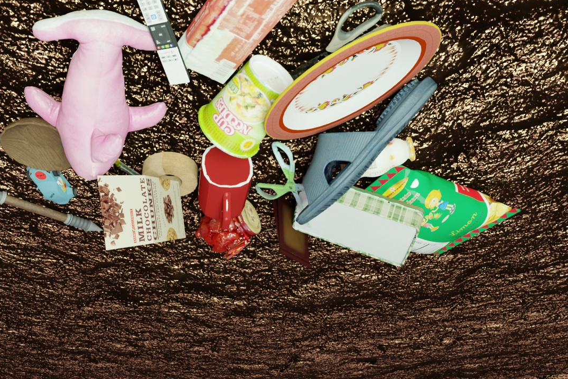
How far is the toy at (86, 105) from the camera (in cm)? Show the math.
Edge pixels: (93, 9), (92, 180)
Actual span ≈ 22.0 cm
Apparent span = √((93 - 92)² + (180 - 9)²) = 171 px
Focal length ≈ 490 px
Distance from the camera = focal length · actual span / apparent span = 490 · 22.0 / 171 = 63.0 cm
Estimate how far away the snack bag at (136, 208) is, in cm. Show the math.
Edge pixels: (101, 212), (182, 212)
Actual span ≈ 11.9 cm
Apparent span = 182 - 101 = 81 px
Distance from the camera = focal length · actual span / apparent span = 490 · 11.9 / 81 = 72.0 cm
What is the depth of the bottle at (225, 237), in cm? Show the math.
Edge pixels: (250, 202), (207, 244)
Actual span ≈ 11.1 cm
Apparent span = √((250 - 207)² + (244 - 202)²) = 60 px
Distance from the camera = focal length · actual span / apparent span = 490 · 11.1 / 60 = 90.7 cm
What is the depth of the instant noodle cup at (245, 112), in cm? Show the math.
Edge pixels: (214, 144), (287, 71)
Actual span ≈ 13.6 cm
Apparent span = √((287 - 214)² + (144 - 71)²) = 103 px
Distance from the camera = focal length · actual span / apparent span = 490 · 13.6 / 103 = 64.7 cm
